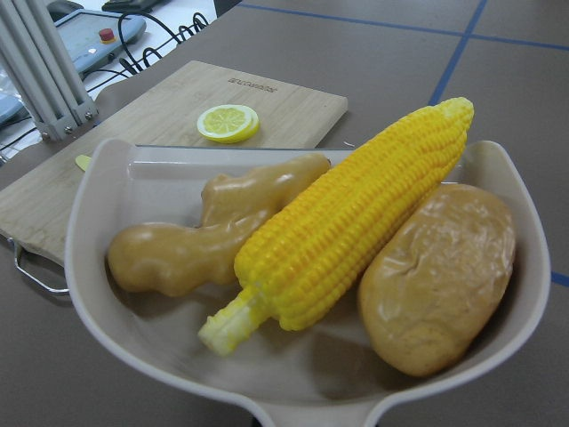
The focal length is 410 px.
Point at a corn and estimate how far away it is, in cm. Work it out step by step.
Position in the image: (300, 261)
Edge pixels: (303, 191), (374, 256)
Apparent span = sqrt((374 - 303)^2 + (256 - 191)^2) = 96 px
Actual span: about 4.7 cm
Depth = focal length * actual span / apparent span = 410 * 4.7 / 96 = 20.1 cm
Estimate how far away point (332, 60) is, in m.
0.569
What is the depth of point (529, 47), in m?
0.550
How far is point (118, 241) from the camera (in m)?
0.209
